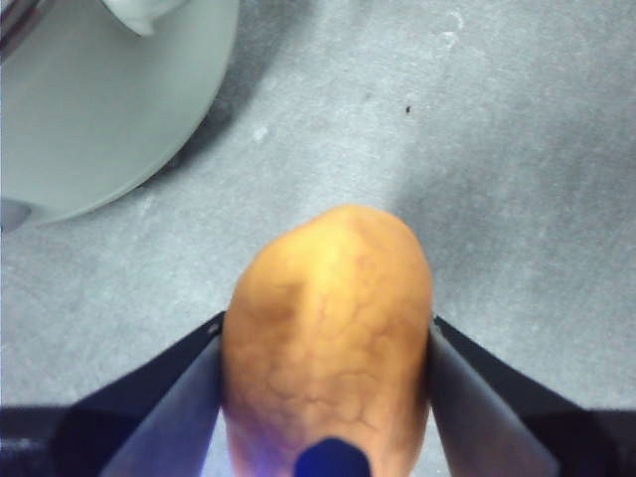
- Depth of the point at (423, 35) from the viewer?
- 10.2 inches.
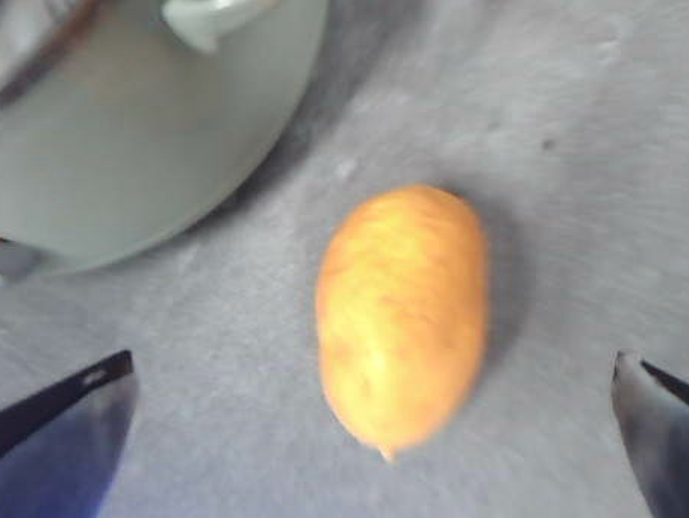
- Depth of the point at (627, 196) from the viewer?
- 10.4 inches.
